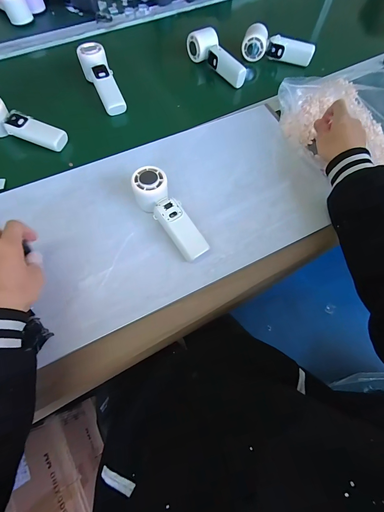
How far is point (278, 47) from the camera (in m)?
0.60
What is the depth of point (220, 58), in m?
0.57
